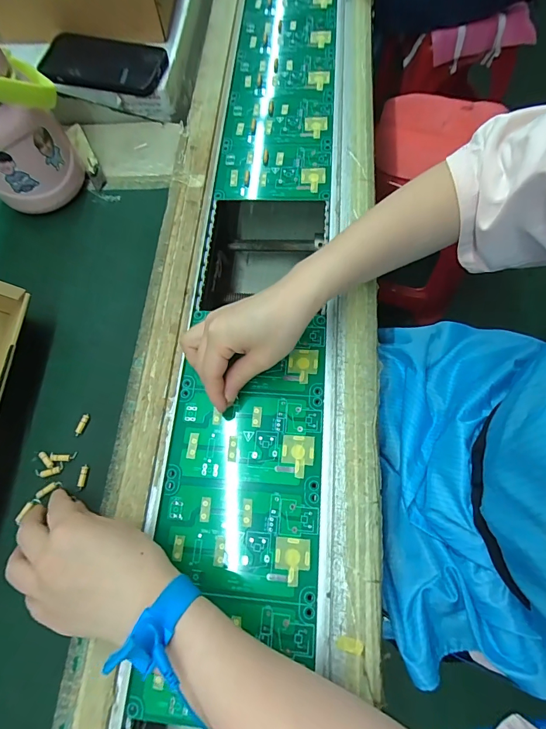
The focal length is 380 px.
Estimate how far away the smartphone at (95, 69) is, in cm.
46.0
